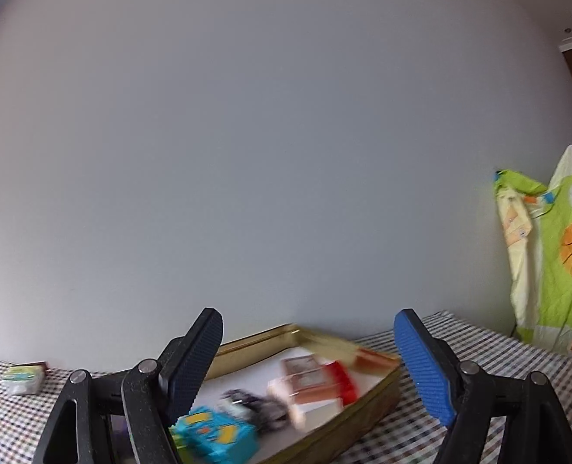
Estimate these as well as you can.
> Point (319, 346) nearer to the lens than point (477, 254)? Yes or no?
yes
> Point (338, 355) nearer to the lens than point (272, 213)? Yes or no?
yes
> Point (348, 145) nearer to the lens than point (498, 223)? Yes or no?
yes
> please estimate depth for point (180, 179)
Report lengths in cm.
35 cm
